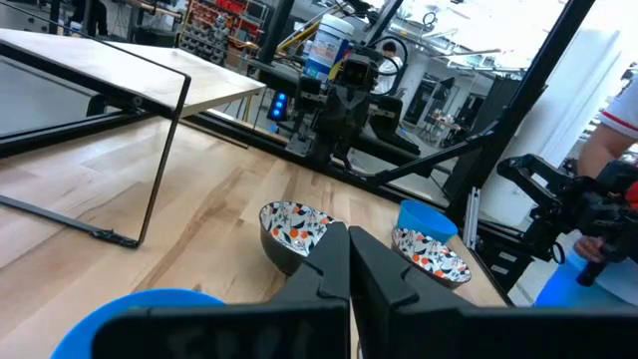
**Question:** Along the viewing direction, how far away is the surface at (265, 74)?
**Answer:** approximately 0.977 m

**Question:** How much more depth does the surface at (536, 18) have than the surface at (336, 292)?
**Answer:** approximately 3.419 m

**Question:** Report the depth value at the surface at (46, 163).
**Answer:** approximately 0.456 m

